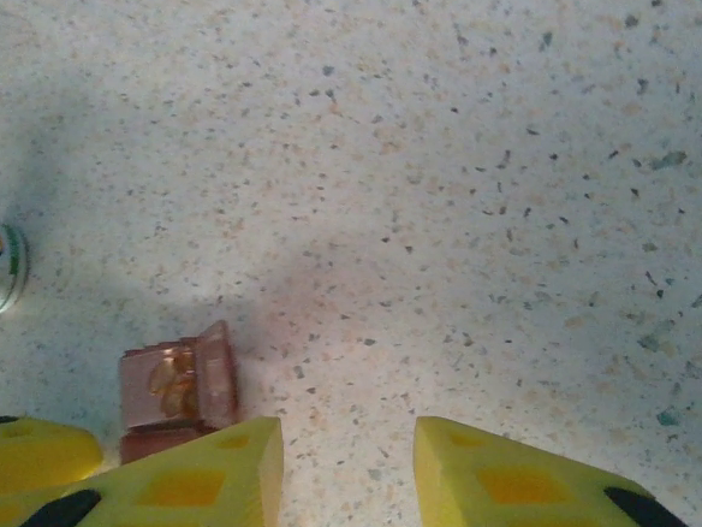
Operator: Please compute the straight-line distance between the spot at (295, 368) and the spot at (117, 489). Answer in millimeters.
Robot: Approx. 96 mm
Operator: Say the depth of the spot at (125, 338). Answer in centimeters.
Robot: Approx. 20.3 cm
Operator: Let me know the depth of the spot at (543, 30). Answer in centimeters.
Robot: Approx. 13.3 cm
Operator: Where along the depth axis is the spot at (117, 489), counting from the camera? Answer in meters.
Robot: Approx. 0.063 m
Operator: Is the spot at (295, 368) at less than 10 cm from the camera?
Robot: No
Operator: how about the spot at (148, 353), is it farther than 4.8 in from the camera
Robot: Yes
